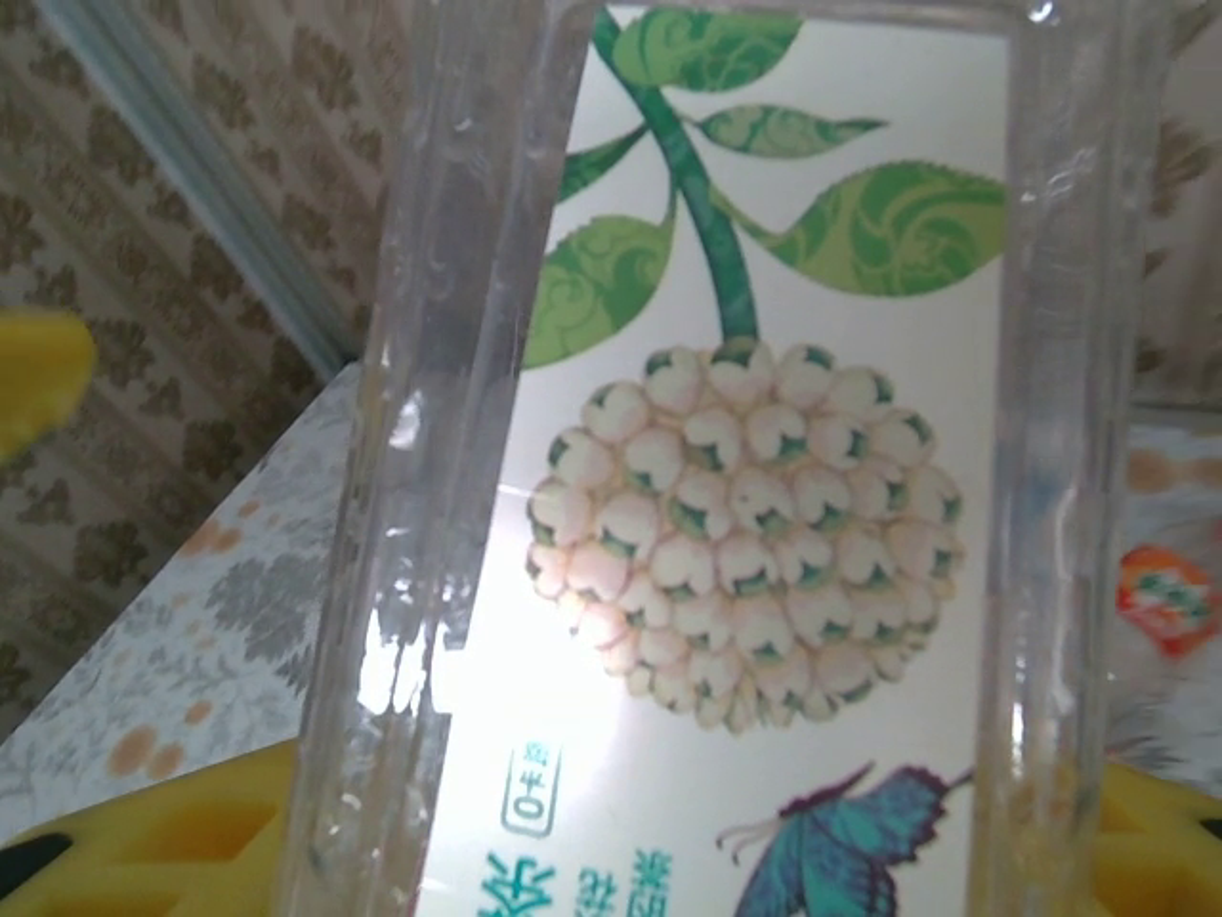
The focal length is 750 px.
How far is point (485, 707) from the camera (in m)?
0.061
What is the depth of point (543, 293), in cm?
6.8
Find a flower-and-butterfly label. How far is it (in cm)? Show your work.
Position in the image: (715, 717)
Opposite edges: (504, 459), (988, 491)
Span in the image = sqrt((988 - 504)^2 + (491 - 459)^2) = 485 px
Actual span: about 4.2 cm
Depth = focal length * actual span / span in the image = 750 * 4.2 / 485 = 6.5 cm
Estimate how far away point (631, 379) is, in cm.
6.6
